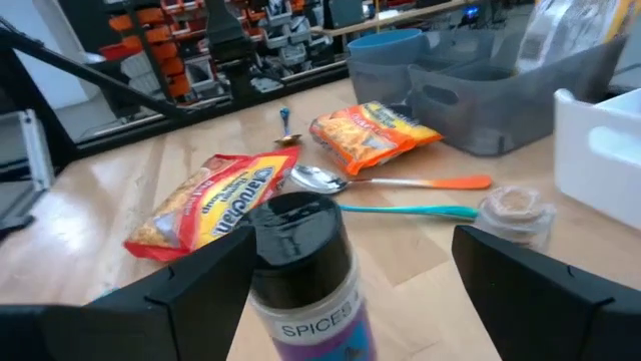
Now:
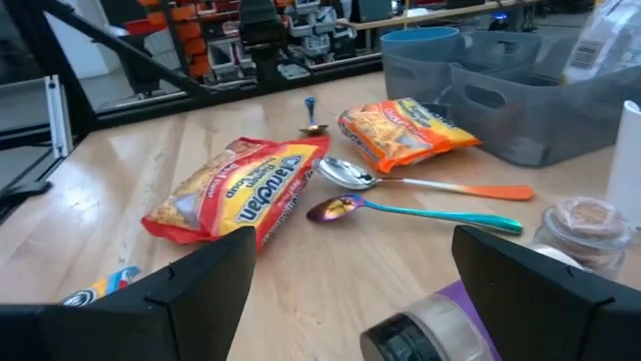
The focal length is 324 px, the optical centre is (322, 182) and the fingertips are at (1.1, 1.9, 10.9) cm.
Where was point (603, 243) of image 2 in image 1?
[529, 225]
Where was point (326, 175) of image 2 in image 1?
[297, 183]
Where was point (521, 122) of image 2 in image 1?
[475, 116]
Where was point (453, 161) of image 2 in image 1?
[419, 158]
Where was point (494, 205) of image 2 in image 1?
[456, 195]
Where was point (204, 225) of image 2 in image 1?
[183, 241]
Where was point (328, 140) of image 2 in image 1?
[298, 150]
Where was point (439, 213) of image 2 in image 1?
[405, 208]
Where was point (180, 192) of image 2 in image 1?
[159, 212]
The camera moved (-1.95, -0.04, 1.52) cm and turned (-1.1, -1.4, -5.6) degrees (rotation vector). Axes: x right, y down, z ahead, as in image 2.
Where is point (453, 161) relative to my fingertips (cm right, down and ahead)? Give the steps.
Match in image 1: (419, 158)
Lens distortion: small
With the camera's turn undone = (419, 158) rotated by (1.1, 1.4, 5.6) degrees = (430, 162)
Disparity in x = 430 - 453 = -23 px
Pixels from centre = 430 - 322 = 108 px
Depth = (focal length * move right - pixels from centre * move ahead) / disparity = (324 * (-1.95) - 108 * 1.52) / (-23) = (-631.8 - 164.16) / (-23) = -795.96 / (-23) = 34.6 cm
Right of the camera = (x - centre x) * depth / focal length = (453 - 322) * 34.6 / 324 = 14.0 cm
Down from the camera = (y - centre y) * depth / focal length = (161 - 182) * 34.6 / 324 = -2.2 cm
Offset = (right, down, depth) - fingertips = (14.0, -2.2, 34.6) - (1.1, 1.9, 10.9) = (12.9, -4.1, 23.7) cm
If I closed now, would that point be between the fingertips? no
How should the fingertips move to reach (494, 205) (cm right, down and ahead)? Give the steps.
Match in image 1: (456, 195)
Lens distortion: small
With the camera's turn undone = (456, 195) rotated by (1.1, 1.4, 5.6) degrees = (464, 202)
Disparity in x = 464 - 494 = -30 px
Pixels from centre = 464 - 322 = 142 px
Depth = (focal length * move right - pixels from centre * move ahead) / disparity = (324 * (-1.95) - 142 * 1.52) / (-30) = (-631.8 - 215.84) / (-30) = -847.64 / (-30) = 28.3 cm
Right of the camera ~ 15.2 cm
Down from the camera ~ 2.0 cm
Offset = (right, down, depth) - fingertips = (15.2, 2.0, 28.3) - (1.1, 1.9, 10.9) = (14.1, 0.1, 17.4) cm
If I closed now, would that point be between the fingertips? no
